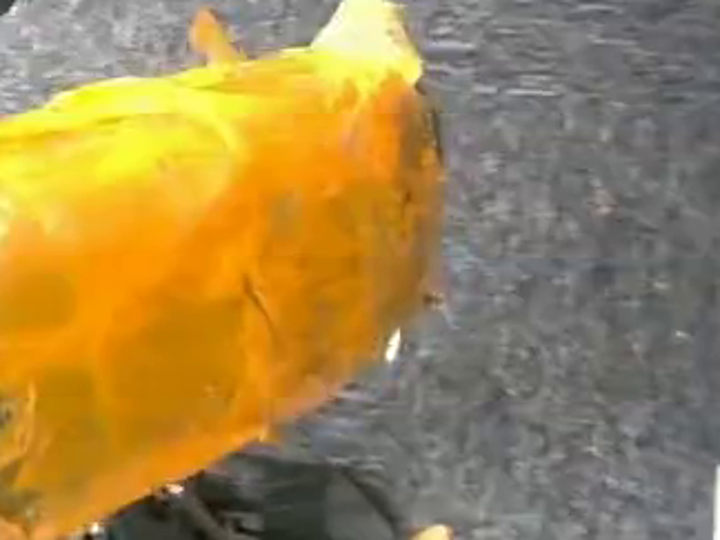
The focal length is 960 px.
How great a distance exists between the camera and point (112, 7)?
70.8 cm

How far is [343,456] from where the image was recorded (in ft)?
2.245

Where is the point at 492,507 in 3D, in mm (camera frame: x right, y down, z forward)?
(82, 155, 674)

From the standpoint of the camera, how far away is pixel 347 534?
0.677 metres

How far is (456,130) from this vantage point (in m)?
0.677

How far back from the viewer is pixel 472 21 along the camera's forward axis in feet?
2.217

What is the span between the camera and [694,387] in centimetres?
65.9

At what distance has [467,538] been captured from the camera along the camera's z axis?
0.676m

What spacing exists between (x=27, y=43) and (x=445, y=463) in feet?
1.457

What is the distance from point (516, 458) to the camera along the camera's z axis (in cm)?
67.2

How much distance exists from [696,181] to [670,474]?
0.608 ft

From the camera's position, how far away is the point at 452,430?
0.677m

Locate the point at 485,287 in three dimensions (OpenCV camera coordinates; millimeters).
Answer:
(79, 11, 674)

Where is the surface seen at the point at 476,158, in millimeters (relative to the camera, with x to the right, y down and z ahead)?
(75, -77, 675)
